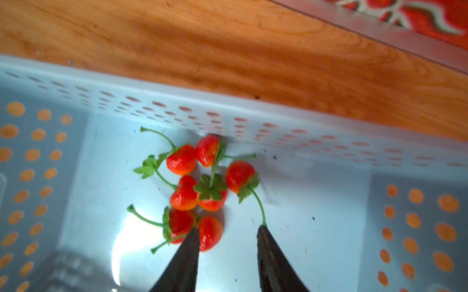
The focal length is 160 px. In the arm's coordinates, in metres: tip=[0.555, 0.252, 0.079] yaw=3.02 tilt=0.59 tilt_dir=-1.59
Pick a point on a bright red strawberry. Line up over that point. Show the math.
Bright red strawberry: pixel (210, 227)
Spot straight below the gripper: (234, 211)
Error right in the picture ~ -0.020 m
Error up in the picture ~ -0.009 m
Picture right, in the arm's axes = (cos(yaw), sin(yaw)) = (cos(3.02), sin(3.02)) = (-0.993, 0.121)
Picture up, in the arm's axes = (-sin(yaw), cos(yaw)) = (-0.121, -0.993)
Move = error right * picture right + error up * picture up = -0.020 * (-0.993, 0.121) + (-0.009) * (-0.121, -0.993) = (0.021, 0.007) m
New position = tip + move = (0.555, 0.252) + (0.021, 0.007) = (0.576, 0.259) m
Length of the move = sqrt(0.021**2 + 0.007**2) = 0.022 m
Lined up already (within 0.02 m)? 0.022 >= 0.02, so no
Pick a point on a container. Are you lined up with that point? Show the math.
Container: pixel (363, 189)
Spot straight below the gripper: (234, 211)
Error right in the picture ~ 0.110 m
Error up in the picture ~ 0.021 m
Picture right, in the arm's axes = (cos(yaw), sin(yaw)) = (cos(3.02), sin(3.02)) = (-0.993, 0.121)
Picture up, in the arm's axes = (-sin(yaw), cos(yaw)) = (-0.121, -0.993)
Move = error right * picture right + error up * picture up = 0.110 * (-0.993, 0.121) + 0.021 * (-0.121, -0.993) = (-0.112, -0.008) m
New position = tip + move = (0.555, 0.252) + (-0.112, -0.008) = (0.443, 0.244) m
Length of the move = sqrt((-0.112)**2 + (-0.008)**2) = 0.112 m
Lined up (within 0.02 m)? 0.112 >= 0.02, so no
